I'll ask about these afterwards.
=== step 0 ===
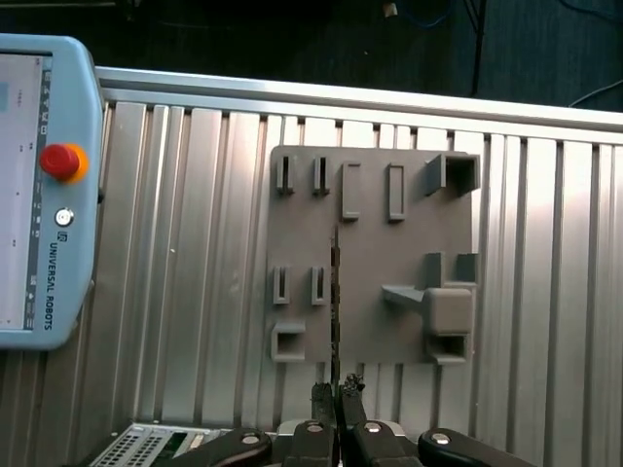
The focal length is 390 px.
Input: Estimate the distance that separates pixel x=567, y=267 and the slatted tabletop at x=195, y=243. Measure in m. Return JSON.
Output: {"value_m": 0.386}
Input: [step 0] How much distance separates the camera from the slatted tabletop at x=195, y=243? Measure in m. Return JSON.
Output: {"value_m": 0.389}
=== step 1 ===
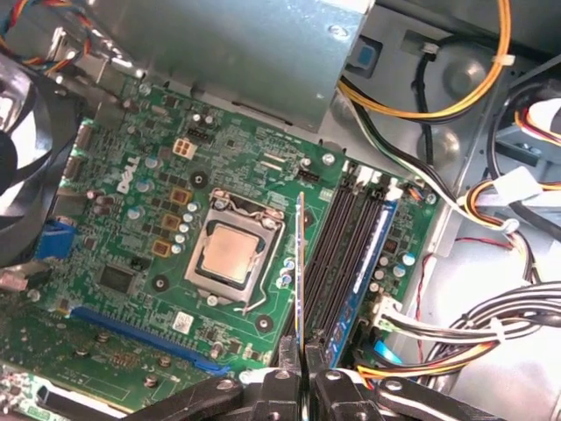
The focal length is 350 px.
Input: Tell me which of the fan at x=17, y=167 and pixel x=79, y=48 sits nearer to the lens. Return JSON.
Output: {"value": "fan at x=17, y=167"}
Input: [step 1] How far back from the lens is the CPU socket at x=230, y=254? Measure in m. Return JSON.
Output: {"value_m": 0.228}
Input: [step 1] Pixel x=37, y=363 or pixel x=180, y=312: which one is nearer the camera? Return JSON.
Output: {"value": "pixel x=37, y=363"}
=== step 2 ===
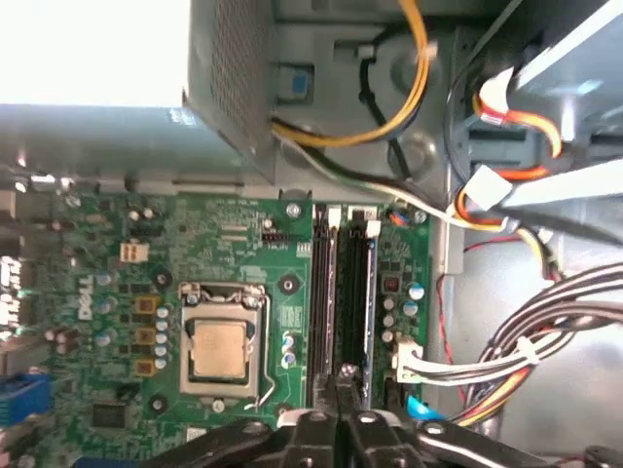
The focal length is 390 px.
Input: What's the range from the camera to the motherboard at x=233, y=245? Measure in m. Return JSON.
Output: {"value_m": 0.227}
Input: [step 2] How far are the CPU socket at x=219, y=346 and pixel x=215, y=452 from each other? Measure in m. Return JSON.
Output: {"value_m": 0.135}
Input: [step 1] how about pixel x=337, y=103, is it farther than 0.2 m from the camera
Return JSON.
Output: {"value": true}
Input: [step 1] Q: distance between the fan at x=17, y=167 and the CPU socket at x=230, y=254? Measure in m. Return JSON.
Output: {"value_m": 0.122}
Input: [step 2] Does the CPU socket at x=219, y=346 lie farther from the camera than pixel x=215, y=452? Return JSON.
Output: {"value": true}
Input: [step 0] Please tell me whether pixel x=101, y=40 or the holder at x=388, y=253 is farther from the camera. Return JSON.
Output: {"value": "pixel x=101, y=40"}
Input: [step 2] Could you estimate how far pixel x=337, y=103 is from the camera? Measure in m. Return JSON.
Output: {"value_m": 0.234}
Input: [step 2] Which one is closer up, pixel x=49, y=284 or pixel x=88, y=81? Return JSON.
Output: {"value": "pixel x=88, y=81"}
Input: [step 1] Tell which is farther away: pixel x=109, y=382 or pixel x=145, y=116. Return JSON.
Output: {"value": "pixel x=145, y=116"}
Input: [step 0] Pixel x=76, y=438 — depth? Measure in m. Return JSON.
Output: {"value_m": 0.374}
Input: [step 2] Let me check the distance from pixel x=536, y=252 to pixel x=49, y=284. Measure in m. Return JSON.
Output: {"value_m": 0.273}
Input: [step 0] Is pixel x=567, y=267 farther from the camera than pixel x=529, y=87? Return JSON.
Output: {"value": false}
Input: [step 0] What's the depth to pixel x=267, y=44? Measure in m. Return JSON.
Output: {"value_m": 1.212}
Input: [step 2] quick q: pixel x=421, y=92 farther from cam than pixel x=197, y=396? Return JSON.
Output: {"value": false}
